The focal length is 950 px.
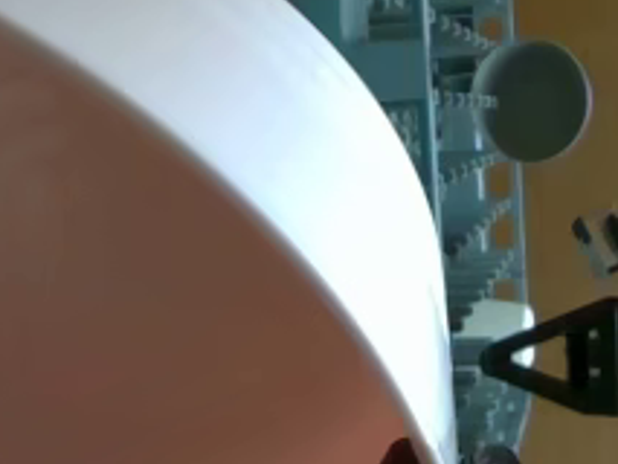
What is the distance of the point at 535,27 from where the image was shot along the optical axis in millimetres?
1151

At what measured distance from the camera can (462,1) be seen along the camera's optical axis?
2.745ft

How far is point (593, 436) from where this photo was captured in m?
1.14

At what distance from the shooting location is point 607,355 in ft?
1.72

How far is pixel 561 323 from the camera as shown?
0.54 m

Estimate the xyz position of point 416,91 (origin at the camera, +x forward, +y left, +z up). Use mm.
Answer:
(529, -62, 80)

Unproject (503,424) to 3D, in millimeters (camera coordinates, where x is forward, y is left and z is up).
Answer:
(921, -192, -188)

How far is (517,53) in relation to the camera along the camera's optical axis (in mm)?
896

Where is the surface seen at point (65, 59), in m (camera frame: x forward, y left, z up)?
(0.068, 0.017, 0.012)

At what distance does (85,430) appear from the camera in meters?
0.15

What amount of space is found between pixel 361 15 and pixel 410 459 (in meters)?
0.47

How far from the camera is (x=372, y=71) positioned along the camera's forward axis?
0.53 metres

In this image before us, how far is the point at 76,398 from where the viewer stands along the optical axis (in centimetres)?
15.1

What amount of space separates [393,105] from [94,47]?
1.556ft

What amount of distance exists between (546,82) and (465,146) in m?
0.10
